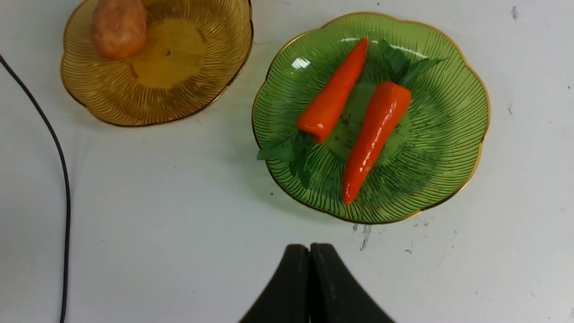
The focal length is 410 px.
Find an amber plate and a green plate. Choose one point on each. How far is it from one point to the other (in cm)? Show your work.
Amber plate: pixel (146, 90), depth ≈ 52.3 cm
Green plate: pixel (427, 163), depth ≈ 44.3 cm
Gap in the image plane ≈ 34.7 cm
Depth gap = 52.3 - 44.3 = 8.0 cm
Distance = √(gap in the image plane² + depth gap²) = √(34.7² + 8.0²) = 35.6 cm
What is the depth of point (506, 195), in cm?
43.3
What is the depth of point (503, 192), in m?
0.434
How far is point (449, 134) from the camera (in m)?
0.445
